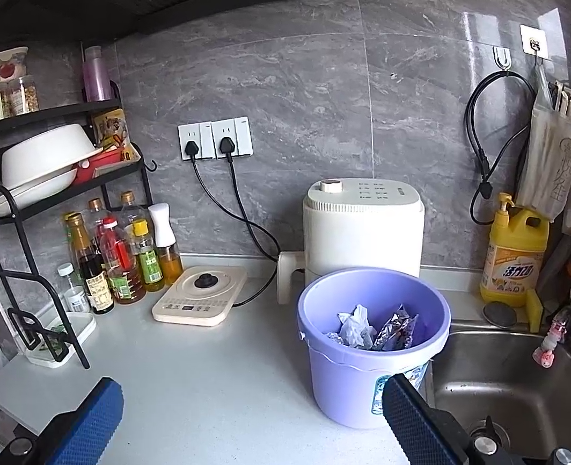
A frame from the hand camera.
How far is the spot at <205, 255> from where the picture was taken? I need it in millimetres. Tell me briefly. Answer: In this image, the depth of the spot at <205, 255> is roughly 847 mm.
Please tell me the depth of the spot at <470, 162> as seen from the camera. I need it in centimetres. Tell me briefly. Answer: Seen from the camera, the spot at <470, 162> lies at a depth of 60.9 cm.
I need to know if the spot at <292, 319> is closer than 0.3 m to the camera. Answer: No
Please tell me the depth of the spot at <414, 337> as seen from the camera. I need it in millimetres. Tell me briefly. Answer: Looking through the camera, the spot at <414, 337> is about 407 mm away.
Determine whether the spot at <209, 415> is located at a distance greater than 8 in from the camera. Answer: Yes
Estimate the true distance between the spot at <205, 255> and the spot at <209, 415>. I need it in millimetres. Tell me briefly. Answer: A string stretched from the spot at <205, 255> to the spot at <209, 415> would measure 484 mm.
